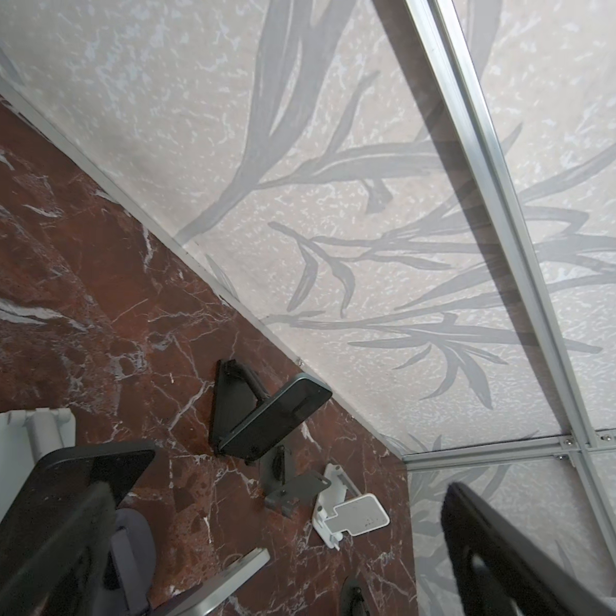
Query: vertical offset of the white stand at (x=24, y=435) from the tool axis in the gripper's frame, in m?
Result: Down 0.128 m.
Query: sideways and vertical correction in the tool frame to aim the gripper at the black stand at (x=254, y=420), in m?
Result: Left 0.024 m, then down 0.205 m.
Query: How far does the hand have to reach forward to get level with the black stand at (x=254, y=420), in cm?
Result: About 24.6 cm.
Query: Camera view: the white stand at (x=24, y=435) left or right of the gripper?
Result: Left.
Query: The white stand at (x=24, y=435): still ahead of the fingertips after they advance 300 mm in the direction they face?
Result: No.
